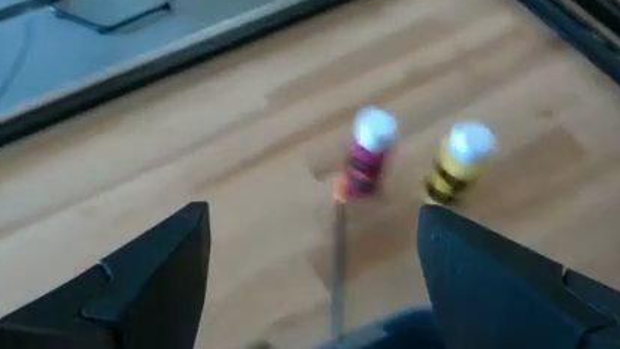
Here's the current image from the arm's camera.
how far is the yellow bottle seen at [467, 148] in front of gripper along the direction its pointing
Answer: 237 mm in the pointing direction.
I need to center on the yellow bottle seen at [467, 148]. Shift left or right?
Answer: Right!
